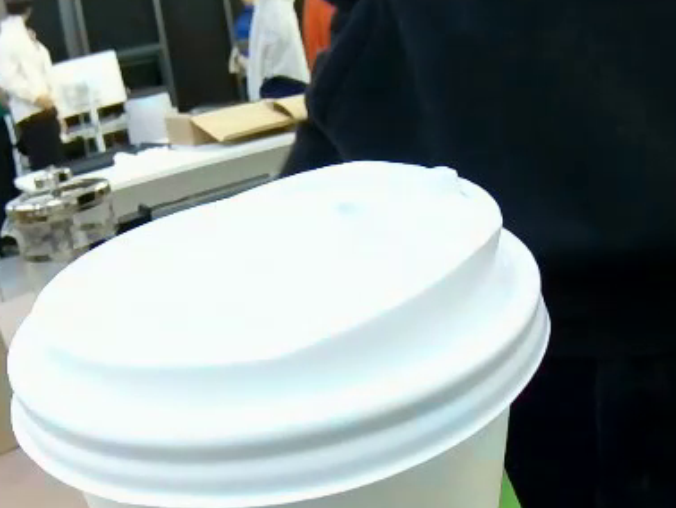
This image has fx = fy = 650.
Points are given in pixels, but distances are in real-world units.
How much is the distance from the spot at pixel column 179, row 190 to the spot at pixel column 279, row 104? Round it.
approx 46 cm
How much is the distance from the spot at pixel column 301, row 111 to the spot at pixel column 2, row 458? Round it.
approx 148 cm
How much is the distance from the spot at pixel column 49, row 127 to the spot at pixel column 50, row 142? Round it.
approx 10 cm
